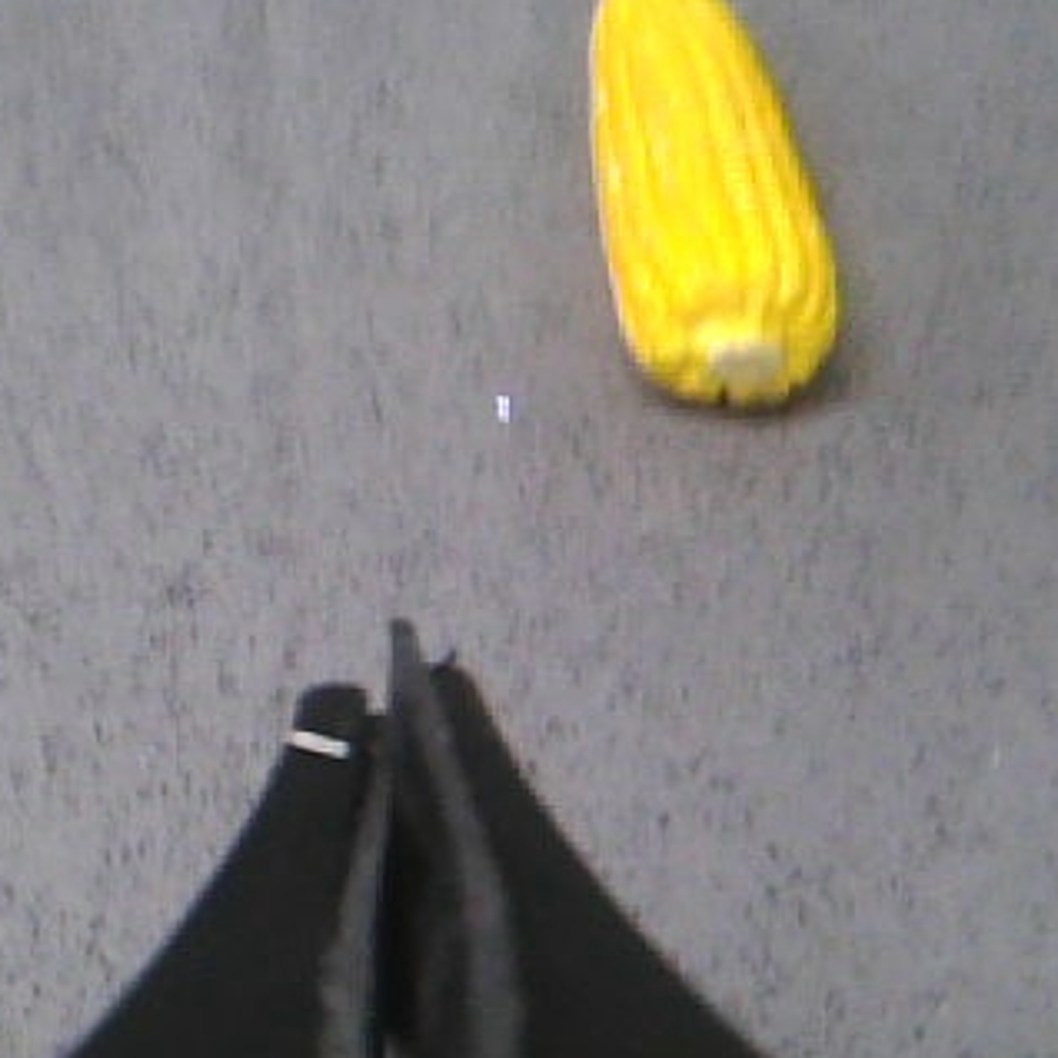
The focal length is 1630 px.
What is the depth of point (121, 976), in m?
0.300
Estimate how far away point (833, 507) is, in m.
0.375
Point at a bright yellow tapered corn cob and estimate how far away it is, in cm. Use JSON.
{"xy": [710, 187], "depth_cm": 38.8}
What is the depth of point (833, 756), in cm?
33.0
